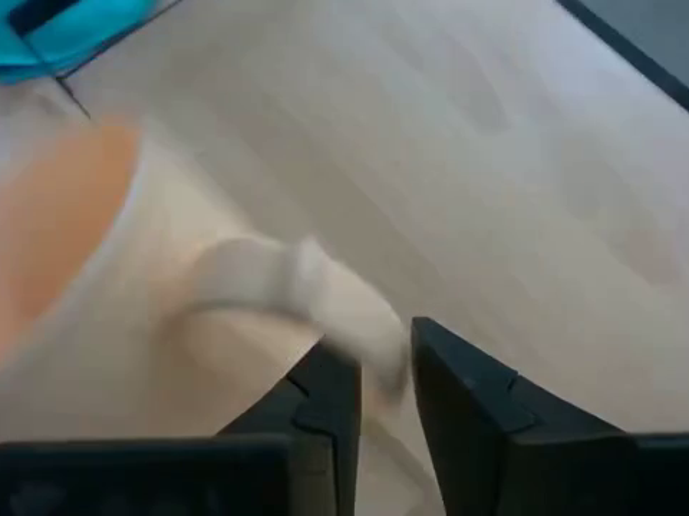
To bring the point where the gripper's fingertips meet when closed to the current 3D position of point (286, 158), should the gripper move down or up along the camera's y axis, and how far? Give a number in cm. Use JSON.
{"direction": "up", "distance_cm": 6.0}

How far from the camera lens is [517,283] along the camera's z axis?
7.36 inches

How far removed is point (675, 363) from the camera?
182 mm

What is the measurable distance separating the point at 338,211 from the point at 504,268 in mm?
71

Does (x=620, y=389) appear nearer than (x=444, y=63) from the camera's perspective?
Yes

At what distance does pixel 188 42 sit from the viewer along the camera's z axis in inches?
8.11

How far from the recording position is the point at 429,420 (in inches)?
3.64

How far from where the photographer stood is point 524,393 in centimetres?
7.0

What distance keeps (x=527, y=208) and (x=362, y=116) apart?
8.0cm

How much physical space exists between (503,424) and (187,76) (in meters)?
0.193

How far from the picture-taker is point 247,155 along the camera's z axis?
7.64 inches

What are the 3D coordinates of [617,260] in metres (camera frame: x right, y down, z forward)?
(0.114, 0.001, 0.192)

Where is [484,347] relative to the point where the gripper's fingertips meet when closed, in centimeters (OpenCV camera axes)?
(4.1, 1.6, 7.1)

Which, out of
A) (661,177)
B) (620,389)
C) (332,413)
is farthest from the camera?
(661,177)

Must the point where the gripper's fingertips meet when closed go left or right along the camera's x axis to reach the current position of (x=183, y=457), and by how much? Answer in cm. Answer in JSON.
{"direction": "left", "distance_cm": 2.4}

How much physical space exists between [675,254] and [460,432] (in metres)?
0.171

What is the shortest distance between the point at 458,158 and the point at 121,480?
7.35 inches

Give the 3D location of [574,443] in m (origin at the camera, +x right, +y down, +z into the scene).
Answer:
(0.024, 0.019, 0.048)

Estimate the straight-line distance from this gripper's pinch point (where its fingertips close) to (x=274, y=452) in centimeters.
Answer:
7.6

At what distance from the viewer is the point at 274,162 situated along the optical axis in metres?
0.194

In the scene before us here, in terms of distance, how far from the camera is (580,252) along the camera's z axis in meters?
0.192

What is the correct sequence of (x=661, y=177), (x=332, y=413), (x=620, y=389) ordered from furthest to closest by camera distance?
(x=661, y=177), (x=620, y=389), (x=332, y=413)

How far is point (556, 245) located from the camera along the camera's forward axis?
19.2cm

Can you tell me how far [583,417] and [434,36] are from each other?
0.196 m

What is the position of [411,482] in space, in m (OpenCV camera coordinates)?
(0.024, 0.082, 0.170)
